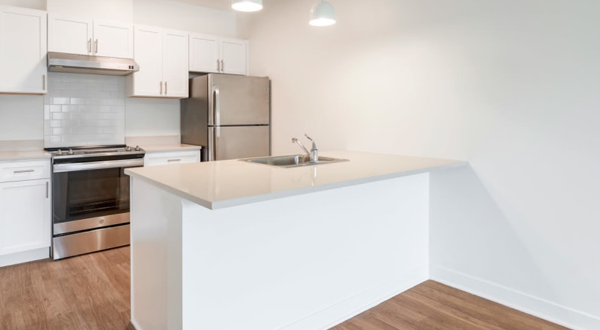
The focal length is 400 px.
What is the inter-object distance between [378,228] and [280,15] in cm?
276

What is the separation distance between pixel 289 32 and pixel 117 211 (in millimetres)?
2533

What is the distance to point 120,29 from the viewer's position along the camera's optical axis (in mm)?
3828

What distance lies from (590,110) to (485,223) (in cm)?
94

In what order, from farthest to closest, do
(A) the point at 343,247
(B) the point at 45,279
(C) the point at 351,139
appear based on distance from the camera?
(C) the point at 351,139 > (B) the point at 45,279 > (A) the point at 343,247

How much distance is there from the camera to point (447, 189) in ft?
10.0

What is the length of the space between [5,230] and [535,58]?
13.4 feet

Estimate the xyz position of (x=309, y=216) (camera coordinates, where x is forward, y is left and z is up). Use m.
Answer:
(2.27, -0.05, -0.29)

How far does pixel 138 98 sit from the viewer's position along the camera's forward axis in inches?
170

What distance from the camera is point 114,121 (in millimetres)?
4186

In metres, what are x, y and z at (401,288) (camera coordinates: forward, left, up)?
(2.92, -0.73, -0.89)

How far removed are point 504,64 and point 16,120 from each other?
4.11 m

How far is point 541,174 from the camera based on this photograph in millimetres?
2560

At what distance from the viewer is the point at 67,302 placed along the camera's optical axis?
2.59 meters

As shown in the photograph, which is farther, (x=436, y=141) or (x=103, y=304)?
(x=436, y=141)

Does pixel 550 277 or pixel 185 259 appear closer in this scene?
pixel 185 259

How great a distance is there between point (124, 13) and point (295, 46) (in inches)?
70.4

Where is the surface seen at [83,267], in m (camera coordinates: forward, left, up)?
(3.22, 1.79, -0.85)

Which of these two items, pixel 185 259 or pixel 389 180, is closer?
pixel 185 259

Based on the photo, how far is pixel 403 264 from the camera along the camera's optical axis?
9.69 ft

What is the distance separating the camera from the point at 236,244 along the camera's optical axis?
6.36 ft

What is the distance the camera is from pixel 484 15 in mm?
2742

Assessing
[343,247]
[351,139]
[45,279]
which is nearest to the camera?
[343,247]
